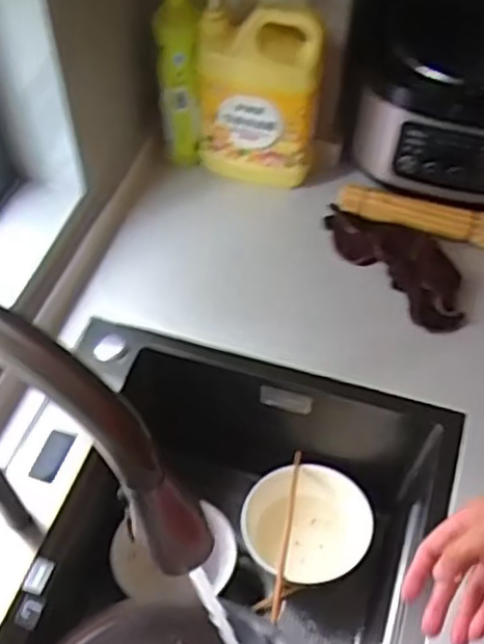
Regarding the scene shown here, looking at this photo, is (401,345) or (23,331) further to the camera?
(401,345)

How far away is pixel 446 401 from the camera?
0.766m

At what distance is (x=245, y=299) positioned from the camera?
33.62 inches

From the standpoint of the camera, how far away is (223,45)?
0.850m

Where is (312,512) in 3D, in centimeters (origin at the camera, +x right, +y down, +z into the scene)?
(9.0, 24.4, 87.9)

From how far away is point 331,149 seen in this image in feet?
3.209

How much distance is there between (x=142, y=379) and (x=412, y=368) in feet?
1.031

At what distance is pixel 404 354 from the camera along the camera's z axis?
2.652ft

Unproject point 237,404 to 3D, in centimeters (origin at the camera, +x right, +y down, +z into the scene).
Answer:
(-0.5, 10.0, 83.6)

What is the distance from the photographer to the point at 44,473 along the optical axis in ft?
2.307

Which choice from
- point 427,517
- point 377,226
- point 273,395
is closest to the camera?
point 427,517

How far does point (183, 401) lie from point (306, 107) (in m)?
0.375

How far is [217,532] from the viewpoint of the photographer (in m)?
0.814

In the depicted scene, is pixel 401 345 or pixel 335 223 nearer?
pixel 401 345

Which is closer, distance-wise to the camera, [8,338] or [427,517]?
[8,338]

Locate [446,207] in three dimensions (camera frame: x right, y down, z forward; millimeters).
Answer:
(251, -136, 904)

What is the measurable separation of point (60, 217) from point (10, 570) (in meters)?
0.425

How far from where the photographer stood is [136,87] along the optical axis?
97.1 cm

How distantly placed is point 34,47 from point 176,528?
529mm

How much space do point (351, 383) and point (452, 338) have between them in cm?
13.6

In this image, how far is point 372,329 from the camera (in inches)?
32.65

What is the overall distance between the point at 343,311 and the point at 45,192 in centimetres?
37.6

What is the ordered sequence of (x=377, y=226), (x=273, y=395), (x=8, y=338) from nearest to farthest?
(x=8, y=338) < (x=273, y=395) < (x=377, y=226)
